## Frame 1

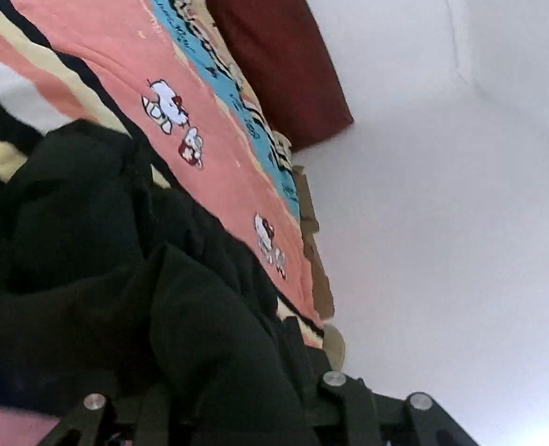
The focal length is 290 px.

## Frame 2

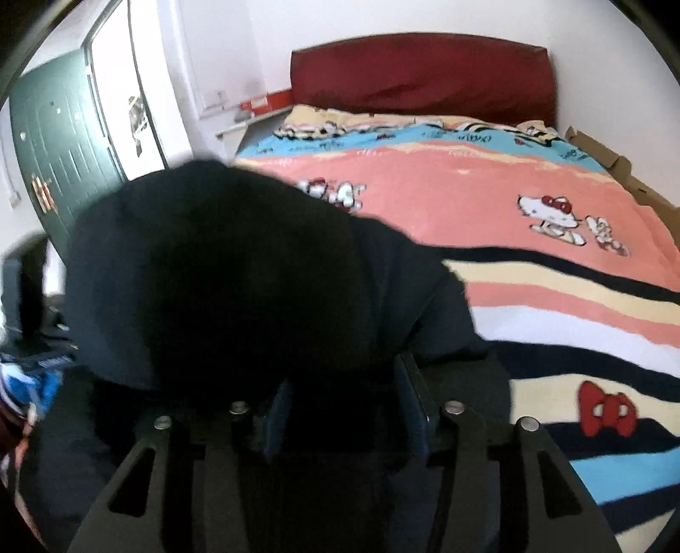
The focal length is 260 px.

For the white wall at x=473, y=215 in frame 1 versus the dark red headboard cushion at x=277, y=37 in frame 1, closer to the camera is the white wall.
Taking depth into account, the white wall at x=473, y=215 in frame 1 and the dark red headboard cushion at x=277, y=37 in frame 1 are 52.6 inches apart.
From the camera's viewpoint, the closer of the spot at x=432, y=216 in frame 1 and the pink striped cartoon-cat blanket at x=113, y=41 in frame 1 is the pink striped cartoon-cat blanket at x=113, y=41 in frame 1.
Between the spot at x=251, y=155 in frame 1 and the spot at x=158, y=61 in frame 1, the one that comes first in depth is the spot at x=158, y=61 in frame 1.
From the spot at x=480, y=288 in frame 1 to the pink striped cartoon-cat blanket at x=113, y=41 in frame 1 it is 56.0 inches.
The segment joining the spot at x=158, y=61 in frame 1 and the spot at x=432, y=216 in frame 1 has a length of 50.3 inches.
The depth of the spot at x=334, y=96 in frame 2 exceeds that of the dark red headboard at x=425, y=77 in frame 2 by 7.9 inches.
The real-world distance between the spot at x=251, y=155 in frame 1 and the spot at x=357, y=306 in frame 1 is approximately 30.2 inches.
